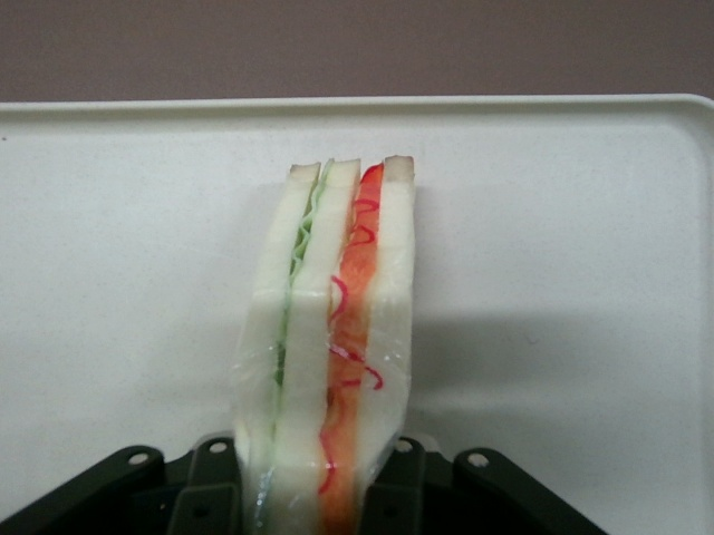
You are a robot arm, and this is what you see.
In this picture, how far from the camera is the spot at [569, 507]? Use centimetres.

Around 9.2 centimeters.

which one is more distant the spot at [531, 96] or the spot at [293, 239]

The spot at [531, 96].

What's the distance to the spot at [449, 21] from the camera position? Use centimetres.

Around 19.2 centimeters.

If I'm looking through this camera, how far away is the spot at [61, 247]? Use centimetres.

Around 18.4 centimeters.

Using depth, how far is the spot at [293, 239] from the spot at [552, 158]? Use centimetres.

Around 13.1 centimeters.

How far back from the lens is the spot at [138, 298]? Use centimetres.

Around 18.6 centimeters.

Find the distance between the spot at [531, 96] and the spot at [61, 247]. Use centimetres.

Around 21.5 centimeters.

